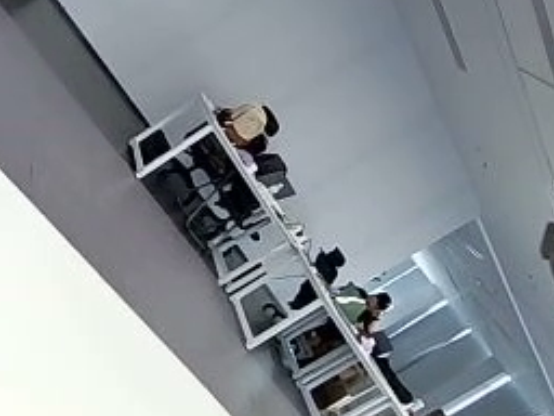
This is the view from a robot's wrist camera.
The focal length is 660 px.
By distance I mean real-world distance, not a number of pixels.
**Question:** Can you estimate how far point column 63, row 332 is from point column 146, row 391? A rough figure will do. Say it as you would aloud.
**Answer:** four inches

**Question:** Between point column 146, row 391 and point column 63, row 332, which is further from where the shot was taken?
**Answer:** point column 146, row 391

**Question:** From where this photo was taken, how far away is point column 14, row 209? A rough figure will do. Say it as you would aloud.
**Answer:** nineteen inches

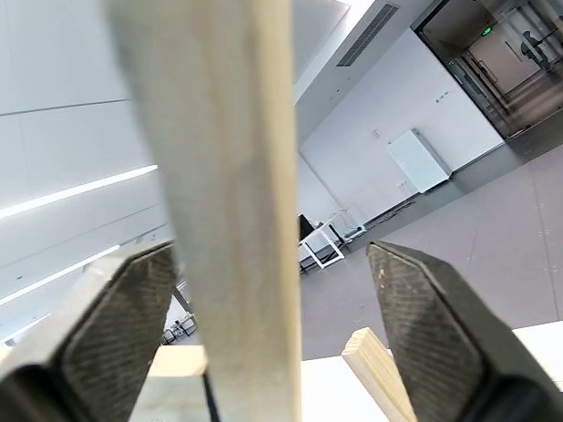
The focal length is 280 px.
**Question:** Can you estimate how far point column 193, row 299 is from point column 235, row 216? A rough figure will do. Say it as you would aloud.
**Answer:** one inch

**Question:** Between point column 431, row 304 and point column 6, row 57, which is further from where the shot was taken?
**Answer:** point column 6, row 57

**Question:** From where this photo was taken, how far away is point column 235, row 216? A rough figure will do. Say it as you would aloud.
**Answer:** two inches

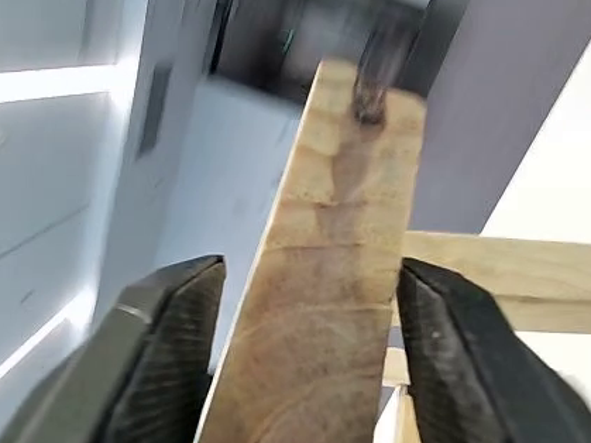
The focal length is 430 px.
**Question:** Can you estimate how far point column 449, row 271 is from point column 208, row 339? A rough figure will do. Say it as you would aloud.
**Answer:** two inches

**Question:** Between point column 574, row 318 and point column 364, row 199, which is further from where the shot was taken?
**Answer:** point column 574, row 318

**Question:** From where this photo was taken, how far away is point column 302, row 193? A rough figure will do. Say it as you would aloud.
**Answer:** four inches

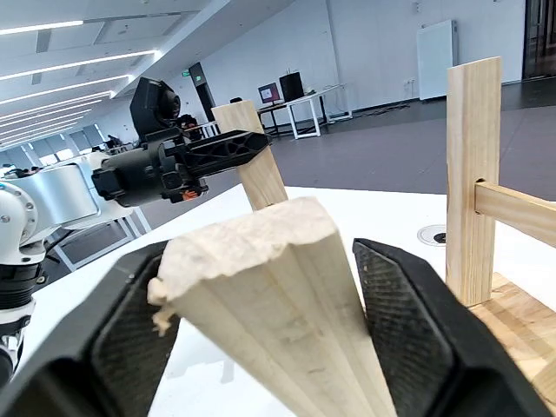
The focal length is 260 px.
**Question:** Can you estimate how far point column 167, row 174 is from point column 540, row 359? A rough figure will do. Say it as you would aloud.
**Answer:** thirteen inches

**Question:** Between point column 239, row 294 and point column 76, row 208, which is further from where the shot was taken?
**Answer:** point column 76, row 208

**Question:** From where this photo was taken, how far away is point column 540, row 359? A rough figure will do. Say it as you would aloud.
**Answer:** eight inches

